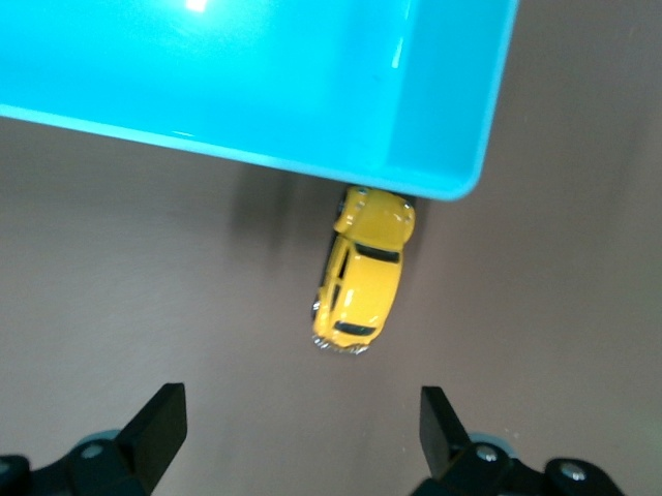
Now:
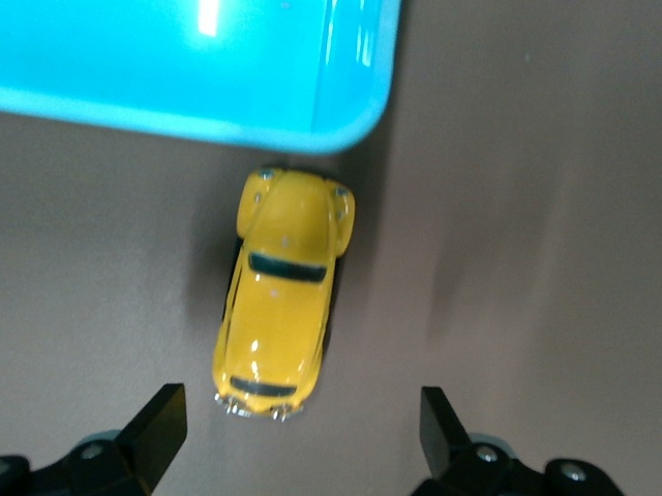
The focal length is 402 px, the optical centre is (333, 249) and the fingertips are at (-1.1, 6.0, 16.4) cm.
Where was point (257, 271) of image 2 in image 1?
[358, 253]
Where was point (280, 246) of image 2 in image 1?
[373, 238]
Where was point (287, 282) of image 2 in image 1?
[376, 261]
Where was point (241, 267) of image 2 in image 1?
[347, 250]
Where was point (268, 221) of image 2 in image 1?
[365, 222]
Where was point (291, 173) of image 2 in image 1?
[375, 190]
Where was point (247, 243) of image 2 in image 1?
[351, 235]
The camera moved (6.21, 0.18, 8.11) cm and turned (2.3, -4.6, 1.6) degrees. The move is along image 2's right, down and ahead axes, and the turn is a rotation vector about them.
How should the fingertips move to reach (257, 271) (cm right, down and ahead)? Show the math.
Same point in image 1: (358, 253)
Lens distortion: small
With the camera's turn undone = (358, 253) rotated by (-2.3, 4.6, -1.6) degrees = (391, 268)
Parallax in x = 391 - 257 = 134 px
Pixels from centre = 391 - 333 = 58 px
Depth = (focal length · move right - pixels from centre · move ahead) / parallax = (402 · 6.21 - 58 · 8.11) / 134 = (2496.42 - 470.38) / 134 = 2026.04 / 134 = 15.1 cm
Right of the camera = (x - centre x) · depth / focal length = (257 - 333) · 15.1 / 402 = -2.9 cm
Down from the camera = (y - centre y) · depth / focal length = (271 - 249) · 15.1 / 402 = 0.8 cm
From the fingertips = (right, down, depth) - fingertips = (-2.9, 0.8, 15.1) - (-1.1, 6.0, 16.4) = (-1.8, -5.2, -1.3) cm
Between the fingers? no
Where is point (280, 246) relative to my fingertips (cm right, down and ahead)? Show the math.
Same point in image 1: (373, 238)
Lens distortion: small
With the camera's turn undone = (373, 238) rotated by (-2.3, 4.6, -1.6) degrees = (406, 253)
Parallax in x = 406 - 280 = 126 px
Pixels from centre = 406 - 333 = 73 px
Depth = (focal length · move right - pixels from centre · move ahead) / parallax = (402 · 6.21 - 73 · 8.11) / 126 = (2496.42 - 592.03) / 126 = 1904.39 / 126 = 15.1 cm
Right of the camera = (x - centre x) · depth / focal length = (280 - 333) · 15.1 / 402 = -2.0 cm
Down from the camera = (y - centre y) · depth / focal length = (246 - 249) · 15.1 / 402 = -0.1 cm
From the fingertips = (right, down, depth) - fingertips = (-2.0, -0.1, 15.1) - (-1.1, 6.0, 16.4) = (-0.9, -6.1, -1.3) cm
Between the fingers? no
